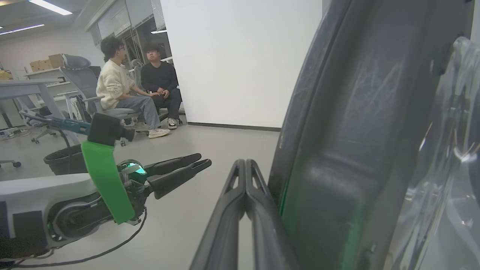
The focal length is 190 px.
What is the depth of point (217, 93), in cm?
227.0
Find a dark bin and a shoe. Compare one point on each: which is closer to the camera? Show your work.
Dark bin: pixel (55, 159), depth: about 104.1 cm
Shoe: pixel (157, 132), depth: about 242.2 cm
Comparison: 104.1 < 242.2
Closer: dark bin
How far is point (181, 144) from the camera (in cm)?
210.3
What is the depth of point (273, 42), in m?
1.675
